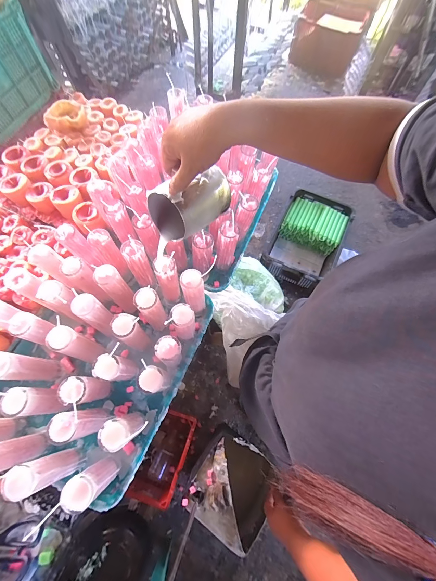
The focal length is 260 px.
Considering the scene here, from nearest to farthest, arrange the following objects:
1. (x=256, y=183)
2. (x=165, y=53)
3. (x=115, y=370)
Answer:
(x=115, y=370), (x=256, y=183), (x=165, y=53)

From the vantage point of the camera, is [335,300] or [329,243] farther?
[329,243]

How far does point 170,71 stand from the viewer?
207.4cm

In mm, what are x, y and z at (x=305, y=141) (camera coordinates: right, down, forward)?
(101, -171, 299)

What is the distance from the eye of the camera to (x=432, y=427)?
0.493 feet

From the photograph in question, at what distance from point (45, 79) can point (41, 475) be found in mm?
1353

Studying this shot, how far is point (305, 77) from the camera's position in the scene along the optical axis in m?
2.020

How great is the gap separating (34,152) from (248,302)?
791mm

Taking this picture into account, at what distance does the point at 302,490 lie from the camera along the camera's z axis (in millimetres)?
190

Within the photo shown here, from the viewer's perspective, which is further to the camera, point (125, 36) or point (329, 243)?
point (125, 36)

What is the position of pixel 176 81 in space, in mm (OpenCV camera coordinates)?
(-327, -1644, 2046)

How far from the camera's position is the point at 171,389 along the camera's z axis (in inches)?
21.63

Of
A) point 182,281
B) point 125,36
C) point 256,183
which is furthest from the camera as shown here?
point 125,36

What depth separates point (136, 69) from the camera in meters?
1.901

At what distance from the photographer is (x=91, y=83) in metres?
1.699

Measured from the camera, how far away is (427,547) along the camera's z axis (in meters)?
0.136

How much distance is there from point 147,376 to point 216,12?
7.535 feet

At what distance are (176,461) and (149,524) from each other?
0.237 m

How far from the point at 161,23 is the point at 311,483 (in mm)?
2690

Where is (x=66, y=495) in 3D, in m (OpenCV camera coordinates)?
(-0.198, 0.269, 0.341)

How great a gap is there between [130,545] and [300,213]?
5.322ft

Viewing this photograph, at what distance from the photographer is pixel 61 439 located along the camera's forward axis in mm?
366

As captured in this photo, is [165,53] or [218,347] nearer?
[218,347]
